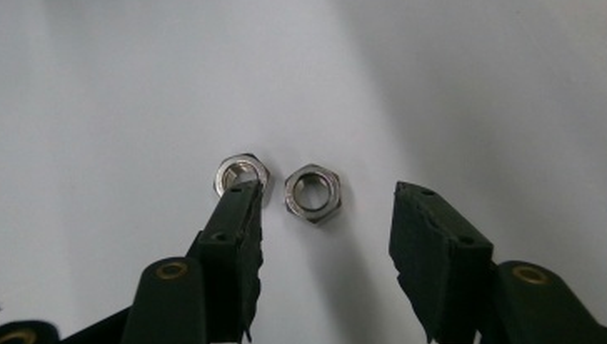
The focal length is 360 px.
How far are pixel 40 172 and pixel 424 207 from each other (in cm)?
17.2

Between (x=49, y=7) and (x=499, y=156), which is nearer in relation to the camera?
(x=499, y=156)

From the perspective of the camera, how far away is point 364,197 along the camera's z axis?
0.480 feet

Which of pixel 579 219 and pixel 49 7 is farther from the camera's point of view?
pixel 49 7

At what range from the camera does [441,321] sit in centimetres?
7.3

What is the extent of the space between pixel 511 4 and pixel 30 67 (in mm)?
235

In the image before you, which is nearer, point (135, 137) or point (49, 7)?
point (135, 137)

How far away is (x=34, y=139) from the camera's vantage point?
0.171 metres

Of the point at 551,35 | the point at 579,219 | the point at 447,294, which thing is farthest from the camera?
the point at 551,35

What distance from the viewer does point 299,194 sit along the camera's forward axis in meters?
0.147

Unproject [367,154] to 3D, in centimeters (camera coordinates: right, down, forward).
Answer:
(2.6, -0.7, 15.2)

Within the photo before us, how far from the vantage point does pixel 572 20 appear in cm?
15.9

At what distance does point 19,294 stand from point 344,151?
152mm

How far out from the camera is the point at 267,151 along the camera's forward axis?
15.7 centimetres

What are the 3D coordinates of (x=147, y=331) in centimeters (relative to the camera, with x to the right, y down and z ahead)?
(-2.3, 2.4, 5.2)

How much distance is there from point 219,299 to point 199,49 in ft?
0.456

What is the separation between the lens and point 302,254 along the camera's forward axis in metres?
0.142

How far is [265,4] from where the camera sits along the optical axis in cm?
18.0

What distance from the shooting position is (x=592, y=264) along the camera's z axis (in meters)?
0.131

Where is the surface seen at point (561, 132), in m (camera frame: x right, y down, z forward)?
(0.101, -0.015, 0.146)

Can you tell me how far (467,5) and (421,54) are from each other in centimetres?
3.2

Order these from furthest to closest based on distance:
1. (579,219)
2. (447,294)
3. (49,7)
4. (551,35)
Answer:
(49,7), (551,35), (579,219), (447,294)
